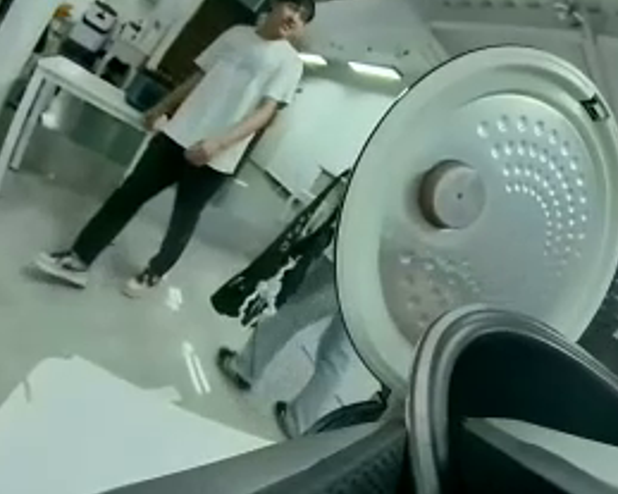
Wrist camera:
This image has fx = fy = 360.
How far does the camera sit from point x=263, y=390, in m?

around 1.768 metres

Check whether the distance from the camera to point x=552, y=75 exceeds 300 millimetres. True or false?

false

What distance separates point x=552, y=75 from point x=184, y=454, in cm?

around 47.6 centimetres

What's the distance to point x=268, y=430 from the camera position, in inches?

around 60.0 inches

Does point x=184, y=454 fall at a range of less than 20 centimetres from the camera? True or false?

false

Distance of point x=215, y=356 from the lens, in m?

around 1.823 metres

